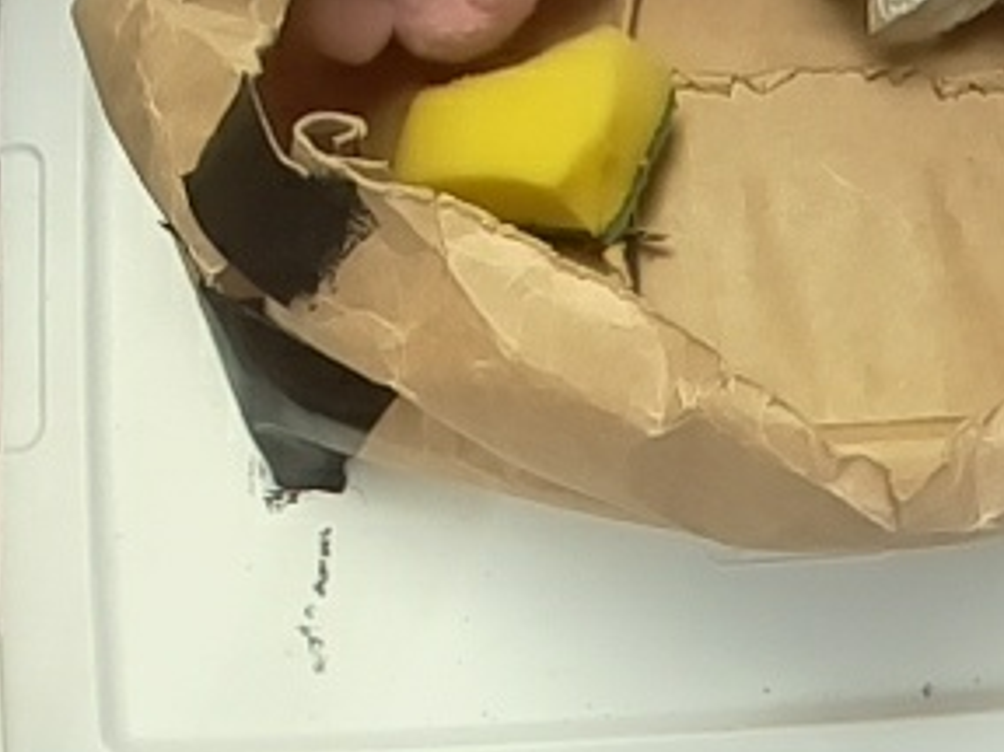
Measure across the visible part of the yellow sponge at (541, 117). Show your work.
Actual size ≈ 4.9 cm
Endpoints: (453, 83), (655, 162)
Size in pixels = √((655 − 453)² + (162 − 83)²) = 217 px
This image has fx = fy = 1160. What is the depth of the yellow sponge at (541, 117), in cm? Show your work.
Depth = focal length × actual size / size in pixels = 1160 × 4.9 / 217 = 26.2 cm
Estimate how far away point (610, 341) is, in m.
0.169
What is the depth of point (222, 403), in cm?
28.8
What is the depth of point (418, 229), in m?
0.173
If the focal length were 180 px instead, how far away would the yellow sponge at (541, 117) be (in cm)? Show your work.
Depth = focal length × actual size / size in pixels = 180 × 4.9 / 217 = 4.1 cm
